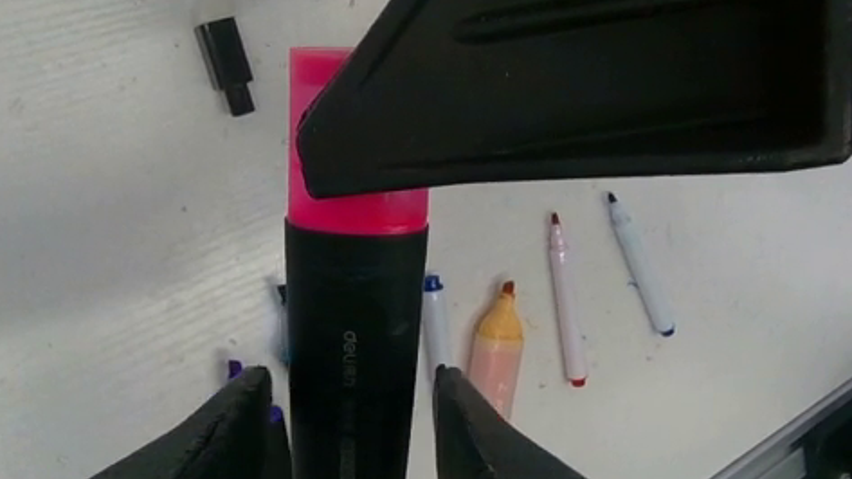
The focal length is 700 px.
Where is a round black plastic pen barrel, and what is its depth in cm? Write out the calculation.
Location: (355, 249)
Opposite edges: (290, 340), (417, 347)
Span in the image = √((417 − 290)² + (347 − 340)²) = 127 px
Actual span ≈ 2.5 cm
Depth = focal length × actual span ÷ span in the image = 700 × 2.5 ÷ 127 = 13.8 cm
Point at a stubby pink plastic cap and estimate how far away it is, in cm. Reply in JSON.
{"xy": [388, 213], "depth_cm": 12.6}
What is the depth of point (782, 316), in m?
0.415
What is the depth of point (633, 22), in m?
0.095
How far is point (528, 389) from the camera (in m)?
0.339
